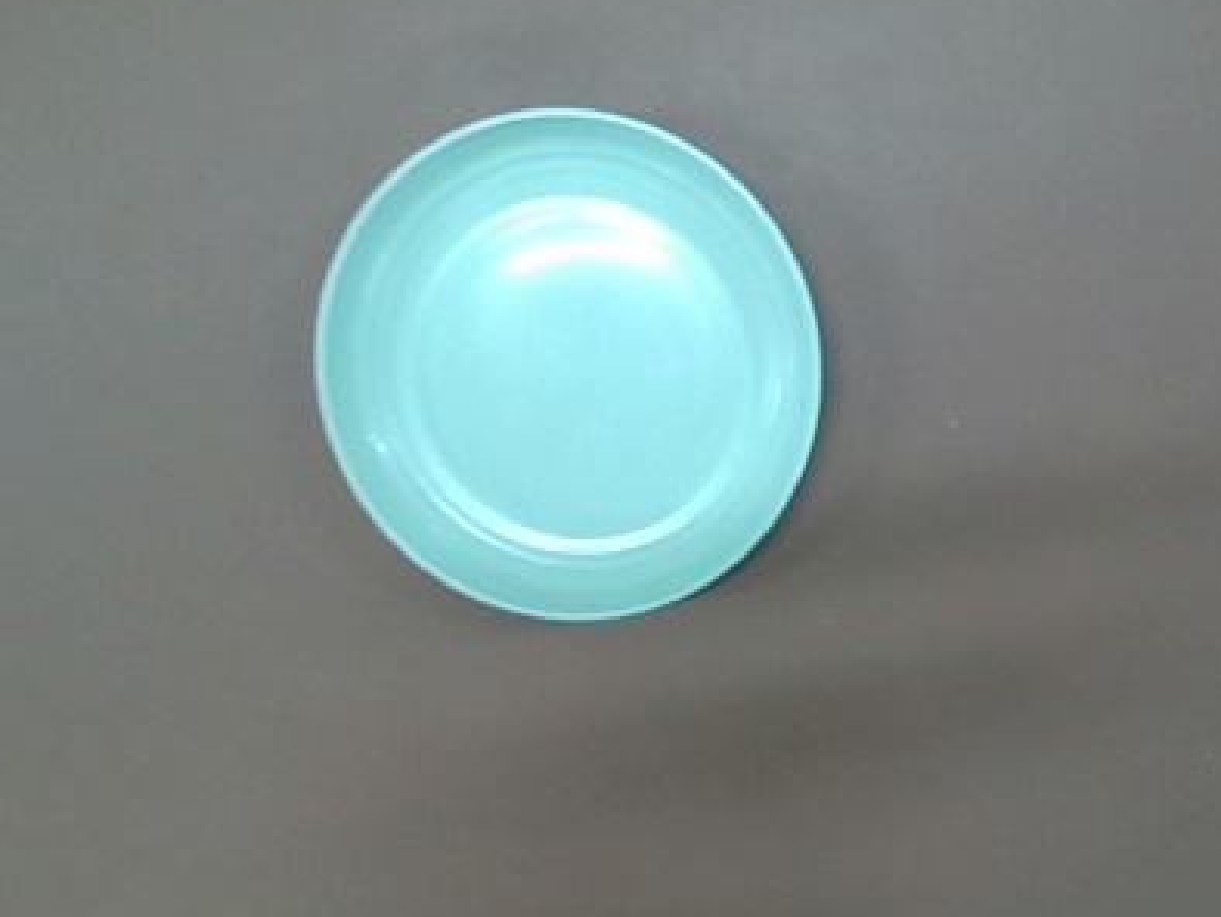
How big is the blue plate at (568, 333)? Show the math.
Physical size ≈ 19.6 cm
Edge pixels: (568, 109), (568, 618)
Size in pixels = 618 − 109 = 509 px
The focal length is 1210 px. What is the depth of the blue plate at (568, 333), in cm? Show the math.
Distance from the camera = focal length × physical size / size in pixels = 1210 × 19.6 / 509 = 46.6 cm
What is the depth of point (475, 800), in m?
0.532
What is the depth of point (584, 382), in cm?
48.5
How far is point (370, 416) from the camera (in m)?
0.477
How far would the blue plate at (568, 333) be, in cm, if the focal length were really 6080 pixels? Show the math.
Distance from the camera = focal length × physical size / size in pixels = 6080 × 19.6 / 509 = 234.1 cm
